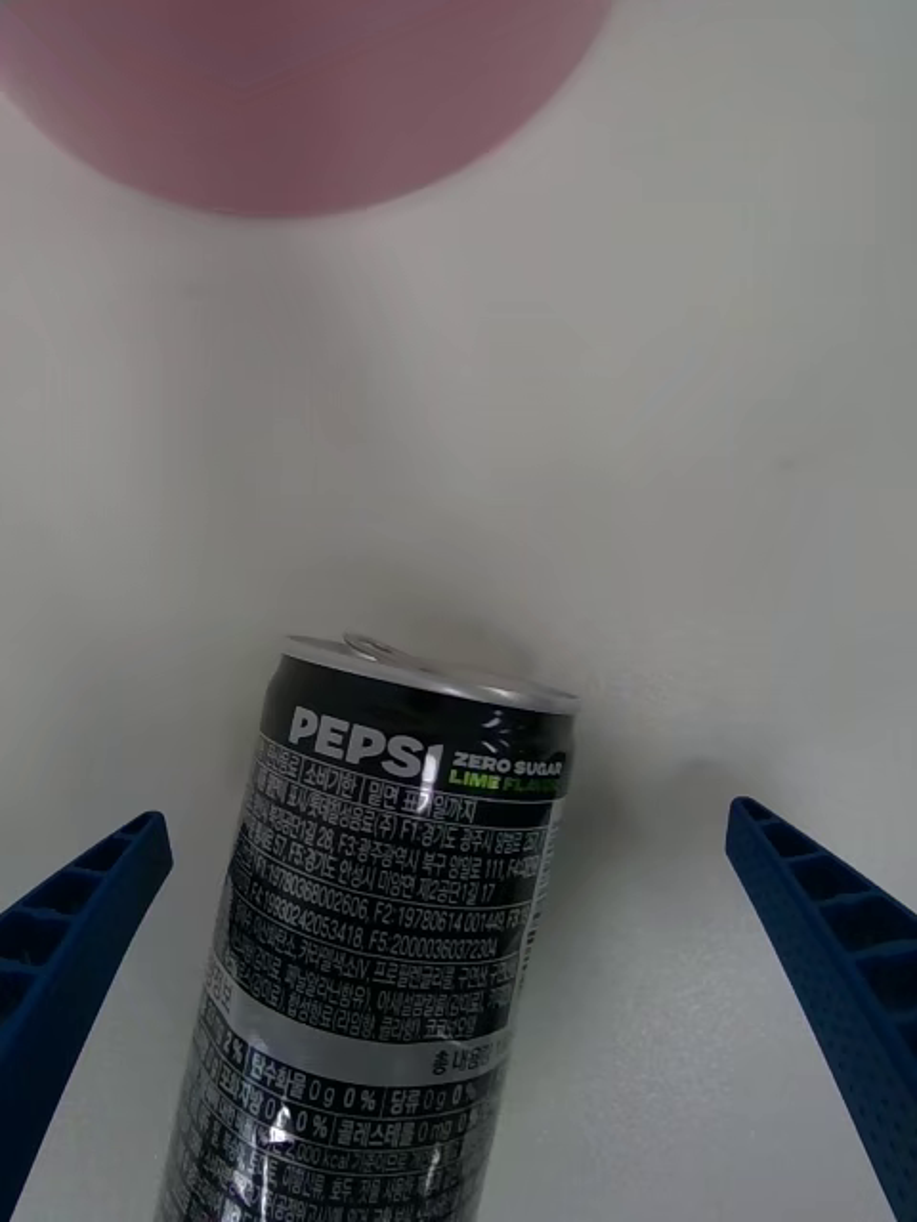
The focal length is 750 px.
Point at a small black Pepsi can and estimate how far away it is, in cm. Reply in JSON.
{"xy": [383, 936], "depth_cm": 10.3}
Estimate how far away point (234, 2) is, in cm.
14.5
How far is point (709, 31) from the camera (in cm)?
15.9
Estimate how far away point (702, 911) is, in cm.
14.5
